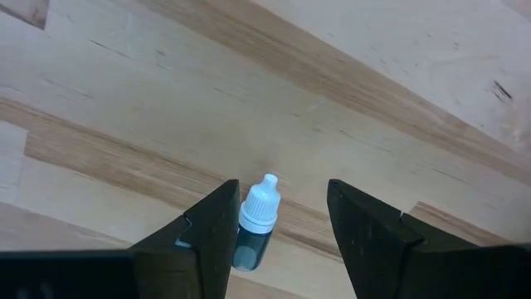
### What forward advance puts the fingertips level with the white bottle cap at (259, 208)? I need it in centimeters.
0.8 cm

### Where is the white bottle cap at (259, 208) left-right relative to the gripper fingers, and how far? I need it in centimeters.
1.3 cm to the left

